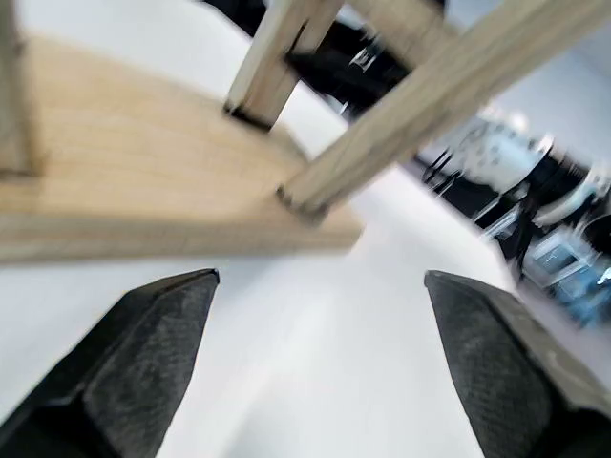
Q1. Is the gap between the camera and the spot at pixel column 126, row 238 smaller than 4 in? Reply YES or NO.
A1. NO

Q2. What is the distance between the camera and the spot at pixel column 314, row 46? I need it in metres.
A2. 0.218 m

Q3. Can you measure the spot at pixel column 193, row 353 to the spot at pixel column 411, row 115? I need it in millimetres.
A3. 142 mm

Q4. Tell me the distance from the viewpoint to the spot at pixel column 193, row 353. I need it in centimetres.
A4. 8.3 cm

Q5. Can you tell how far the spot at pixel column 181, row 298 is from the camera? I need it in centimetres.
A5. 7.3 cm

